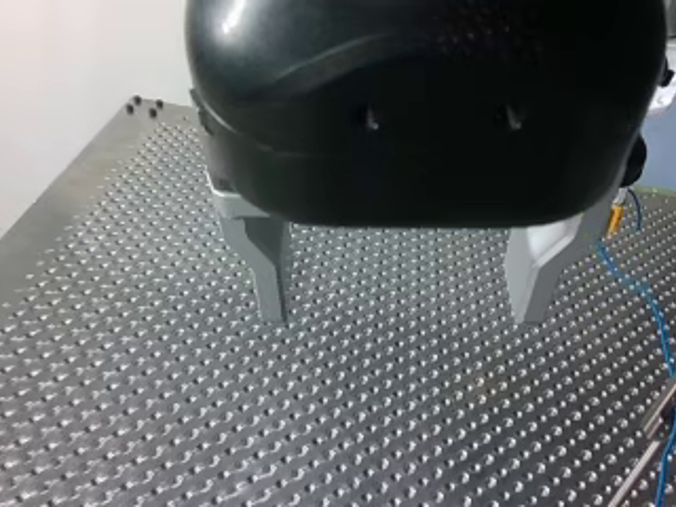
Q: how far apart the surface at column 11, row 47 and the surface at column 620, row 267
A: 123.1 centimetres
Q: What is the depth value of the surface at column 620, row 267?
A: 72.1 centimetres
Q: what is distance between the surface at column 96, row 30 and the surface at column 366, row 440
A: 109.6 centimetres
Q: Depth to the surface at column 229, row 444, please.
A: 46.4 centimetres
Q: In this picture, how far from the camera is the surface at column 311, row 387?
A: 51.8 centimetres
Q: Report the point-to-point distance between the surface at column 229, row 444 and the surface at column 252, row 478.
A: 3.3 centimetres
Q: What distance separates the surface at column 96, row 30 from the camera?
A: 127.7 centimetres
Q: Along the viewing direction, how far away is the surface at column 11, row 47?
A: 133.3 centimetres
